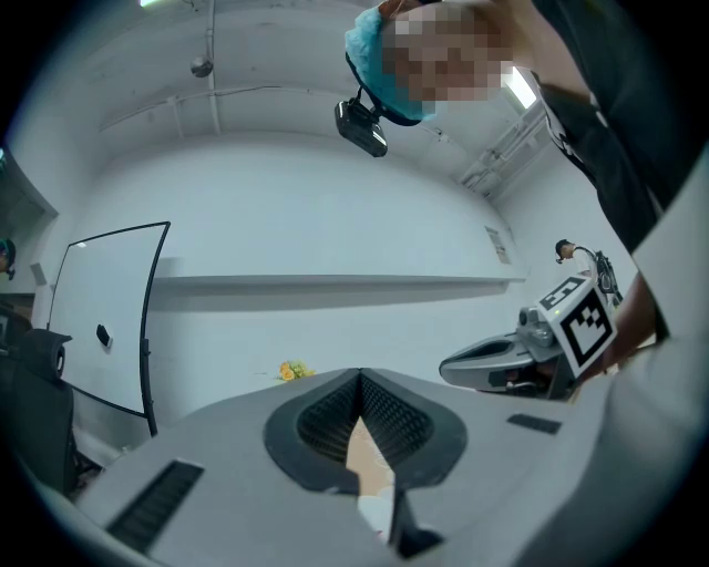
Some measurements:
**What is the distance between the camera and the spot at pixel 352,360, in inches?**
About 36.0 in.

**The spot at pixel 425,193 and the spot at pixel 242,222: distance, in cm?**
About 169.9 cm.

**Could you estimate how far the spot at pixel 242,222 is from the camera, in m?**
About 0.833 m.

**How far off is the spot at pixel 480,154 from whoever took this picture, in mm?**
About 1644 mm.

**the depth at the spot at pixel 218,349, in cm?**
About 70.9 cm.

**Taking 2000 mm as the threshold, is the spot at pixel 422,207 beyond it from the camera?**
No.

